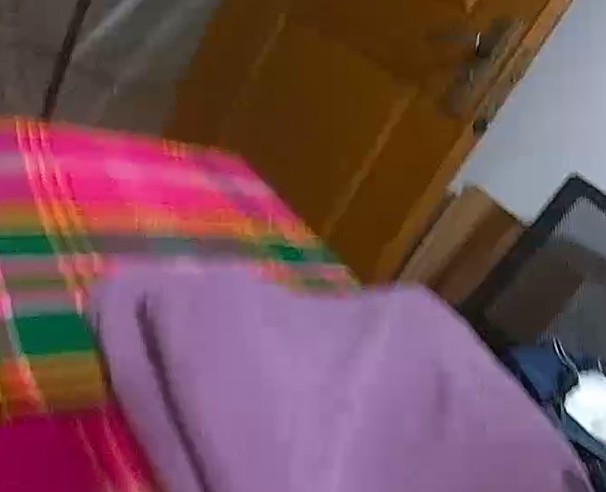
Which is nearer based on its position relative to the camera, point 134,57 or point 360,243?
point 360,243

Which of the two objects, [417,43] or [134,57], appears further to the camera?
[134,57]

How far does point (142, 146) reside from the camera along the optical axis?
1.525 feet

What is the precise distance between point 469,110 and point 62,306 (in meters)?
0.681

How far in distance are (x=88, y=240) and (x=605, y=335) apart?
0.727 metres

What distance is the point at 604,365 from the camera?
2.243ft

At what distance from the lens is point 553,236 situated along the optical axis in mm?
795

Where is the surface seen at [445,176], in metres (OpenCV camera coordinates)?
(0.213, -0.114, 0.815)

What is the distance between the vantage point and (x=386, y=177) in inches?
35.25

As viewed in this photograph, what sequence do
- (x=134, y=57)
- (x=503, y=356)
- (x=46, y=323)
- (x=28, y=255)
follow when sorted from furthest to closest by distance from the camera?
(x=134, y=57) > (x=503, y=356) > (x=28, y=255) > (x=46, y=323)

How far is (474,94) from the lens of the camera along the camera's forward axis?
0.772 meters

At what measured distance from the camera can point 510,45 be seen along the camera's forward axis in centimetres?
73.0

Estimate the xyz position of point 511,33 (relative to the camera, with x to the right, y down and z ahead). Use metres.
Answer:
(0.294, -0.334, 0.729)

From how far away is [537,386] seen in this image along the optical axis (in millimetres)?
646

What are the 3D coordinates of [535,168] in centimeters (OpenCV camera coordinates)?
(43.9, -17.2, 99.2)

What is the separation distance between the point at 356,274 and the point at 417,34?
0.437 m

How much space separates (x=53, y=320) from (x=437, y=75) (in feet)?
2.468

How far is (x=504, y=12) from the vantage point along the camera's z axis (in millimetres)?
747

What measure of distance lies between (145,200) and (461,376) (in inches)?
9.60

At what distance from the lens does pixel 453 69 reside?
0.810 meters

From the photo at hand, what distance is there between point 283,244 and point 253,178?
123mm

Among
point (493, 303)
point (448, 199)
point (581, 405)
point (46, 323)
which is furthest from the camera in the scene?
point (448, 199)

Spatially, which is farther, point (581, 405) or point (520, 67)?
point (520, 67)
